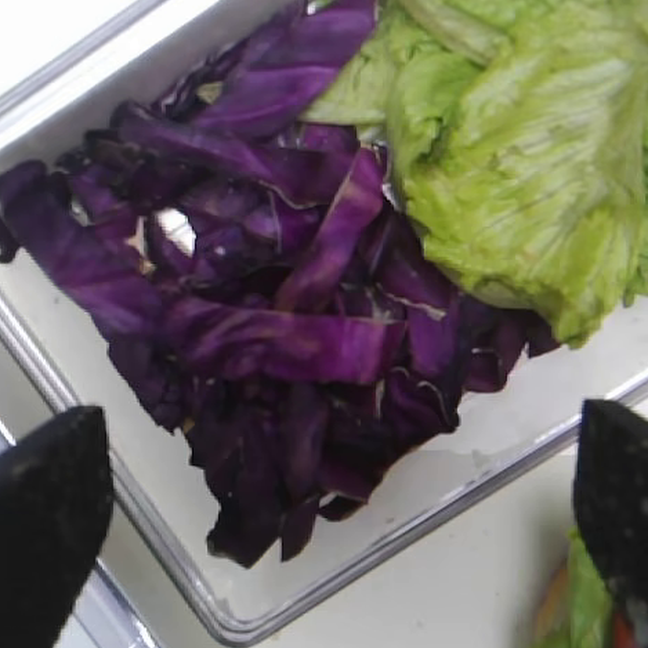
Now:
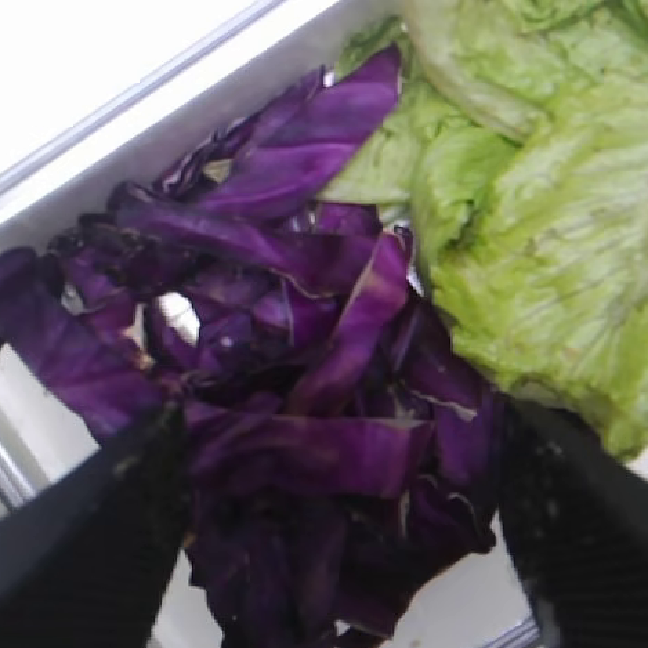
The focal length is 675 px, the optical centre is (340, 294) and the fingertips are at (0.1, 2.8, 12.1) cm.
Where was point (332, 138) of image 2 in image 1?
[315, 62]
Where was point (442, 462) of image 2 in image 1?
[414, 357]
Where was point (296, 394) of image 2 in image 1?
[283, 293]
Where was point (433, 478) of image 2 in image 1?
[405, 370]
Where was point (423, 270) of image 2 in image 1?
[397, 183]
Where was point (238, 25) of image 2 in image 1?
out of view
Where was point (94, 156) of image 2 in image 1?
[99, 76]
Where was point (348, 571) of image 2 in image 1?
[330, 450]
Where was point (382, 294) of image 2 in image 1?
[359, 202]
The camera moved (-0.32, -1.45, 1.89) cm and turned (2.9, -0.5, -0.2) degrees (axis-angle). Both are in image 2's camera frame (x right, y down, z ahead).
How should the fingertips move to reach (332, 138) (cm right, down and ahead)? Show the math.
Same point in image 1: (315, 62)
Lens distortion: small
Corrected for the turn = (315, 62) rotated by (-2.9, 0.5, 0.2) degrees = (322, 100)
Shift in y = 100 - 138 = -38 px
Pixels from centre = 100 - 294 = -194 px
Depth = (focal length * move down - pixels from centre * move ahead) / shift = (675 * (-1.45) - (-194) * 1.89) / (-38) = (-978.75 - (-366.66)) / (-38) = -612.09 / (-38) = 16.1 cm
Right of the camera = (x - centre x) * depth / focal length = (332 - 340) * 16.1 / 675 = -0.2 cm
Down from the camera = (y - centre y) * depth / focal length = (138 - 294) * 16.1 / 675 = -3.7 cm
Offset = (right, down, depth) - fingertips = (-0.2, -3.7, 16.1) - (0.1, 2.8, 12.1) = (-0.3, -6.5, 4.0) cm
Would closing now pinch that exact spot? no
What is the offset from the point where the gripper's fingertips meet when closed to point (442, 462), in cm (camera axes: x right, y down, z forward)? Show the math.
Same point in image 1: (414, 357)
Lens distortion: small
Corrected for the turn = (414, 357) rotated by (-2.9, 0.5, 0.2) degrees = (420, 392)
Shift in y = 392 - 462 = -70 px
Pixels from centre = 392 - 294 = 98 px
Depth = (focal length * move down - pixels from centre * move ahead) / shift = (675 * (-1.45) - 98 * 1.89) / (-70) = (-978.75 - 185.22) / (-70) = -1163.97 / (-70) = 16.6 cm
Right of the camera = (x - centre x) * depth / focal length = (442 - 340) * 16.6 / 675 = 2.5 cm
Down from the camera = (y - centre y) * depth / focal length = (462 - 294) * 16.6 / 675 = 4.1 cm
Offset = (right, down, depth) - fingertips = (2.5, 4.1, 16.6) - (0.1, 2.8, 12.1) = (2.4, 1.3, 4.5) cm
Would closing now pinch that exact spot? no
